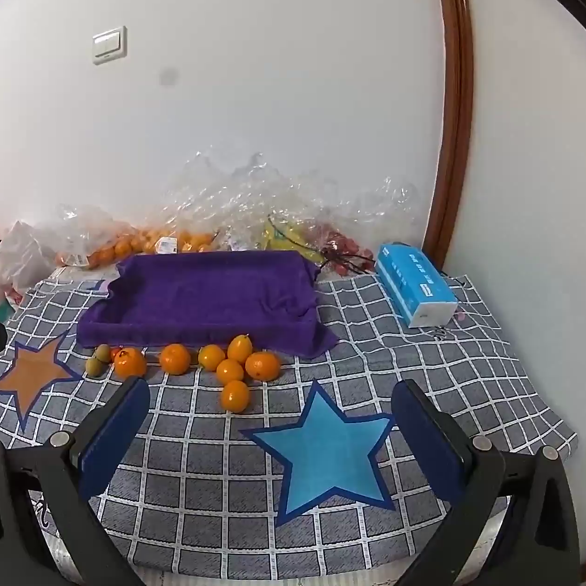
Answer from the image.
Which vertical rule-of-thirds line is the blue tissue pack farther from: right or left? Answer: left
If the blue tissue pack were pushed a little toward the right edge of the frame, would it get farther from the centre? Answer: yes
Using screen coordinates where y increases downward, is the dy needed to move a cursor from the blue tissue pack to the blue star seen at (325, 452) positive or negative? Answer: positive
